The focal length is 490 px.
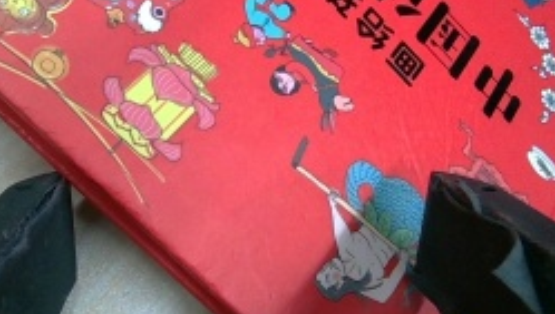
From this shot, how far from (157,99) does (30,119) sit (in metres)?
0.02

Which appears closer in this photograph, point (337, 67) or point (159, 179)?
point (159, 179)

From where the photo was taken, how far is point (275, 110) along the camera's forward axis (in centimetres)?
10.1

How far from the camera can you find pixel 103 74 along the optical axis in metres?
0.09

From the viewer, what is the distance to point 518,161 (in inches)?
5.19

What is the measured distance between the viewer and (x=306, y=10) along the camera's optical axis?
11.2 cm

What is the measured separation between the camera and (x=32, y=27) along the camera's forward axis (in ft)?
0.27

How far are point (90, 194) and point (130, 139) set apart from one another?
13mm

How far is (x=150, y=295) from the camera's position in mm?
104

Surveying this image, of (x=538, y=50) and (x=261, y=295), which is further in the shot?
(x=538, y=50)

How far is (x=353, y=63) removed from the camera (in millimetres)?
115

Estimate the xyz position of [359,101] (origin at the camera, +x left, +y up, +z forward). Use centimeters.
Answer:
(-1.8, 1.2, 11.3)

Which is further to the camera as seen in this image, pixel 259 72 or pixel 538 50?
pixel 538 50

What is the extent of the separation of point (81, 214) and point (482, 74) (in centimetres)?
10.7

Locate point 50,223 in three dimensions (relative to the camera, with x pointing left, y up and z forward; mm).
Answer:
(36, -11, 73)

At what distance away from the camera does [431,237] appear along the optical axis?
0.09 metres

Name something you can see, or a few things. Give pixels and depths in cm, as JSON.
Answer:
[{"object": "book", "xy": [315, 54], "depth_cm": 11.0}]

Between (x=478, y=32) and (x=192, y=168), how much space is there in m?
0.09
